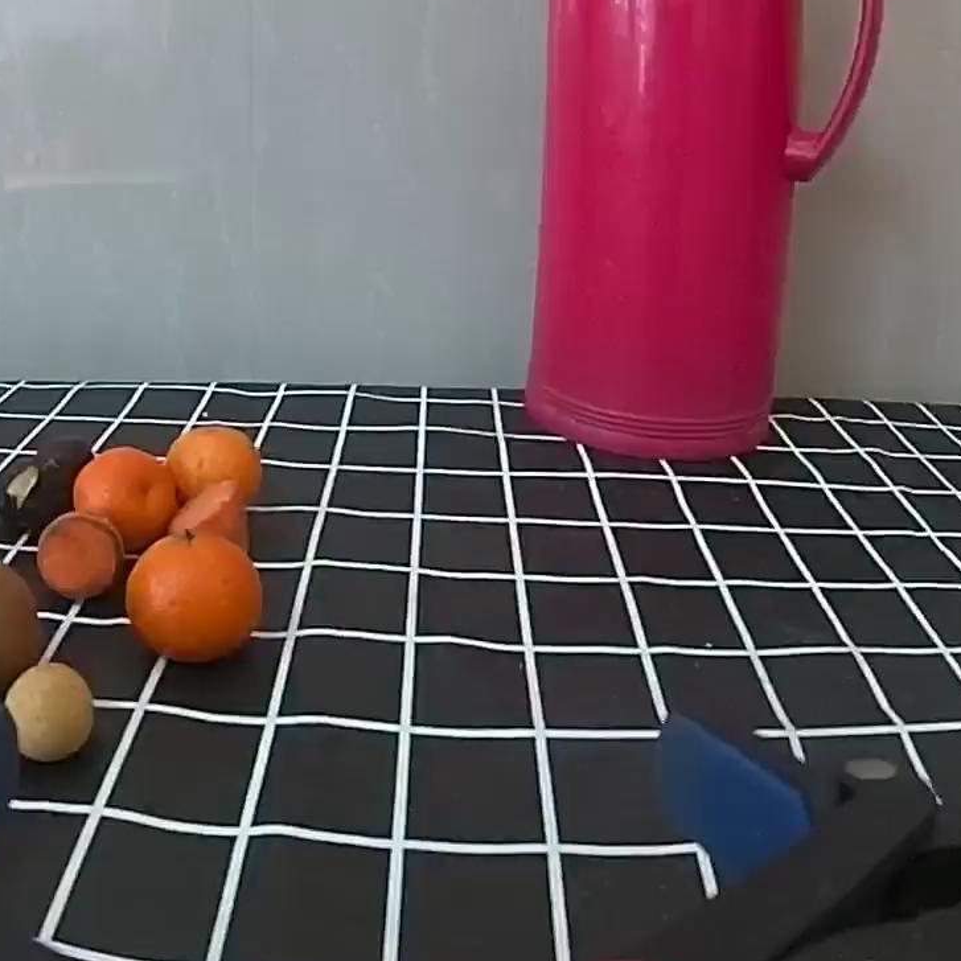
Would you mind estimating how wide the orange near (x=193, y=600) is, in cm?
The width of the orange near (x=193, y=600) is 4.2 centimetres.

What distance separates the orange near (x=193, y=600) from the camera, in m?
The orange near (x=193, y=600) is at a depth of 0.293 metres.

